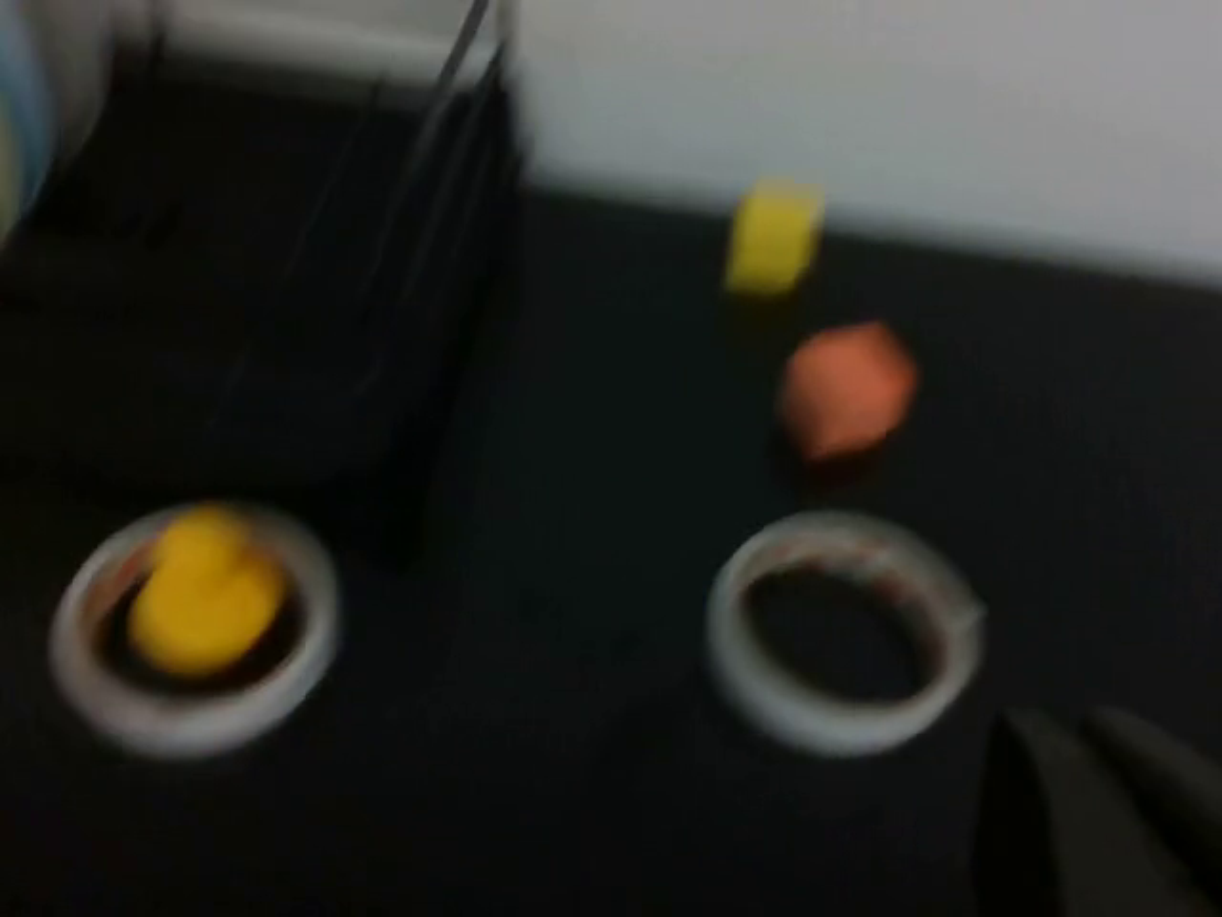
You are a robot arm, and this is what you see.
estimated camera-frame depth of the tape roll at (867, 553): 46.5 centimeters
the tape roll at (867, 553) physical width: 9.5 centimeters
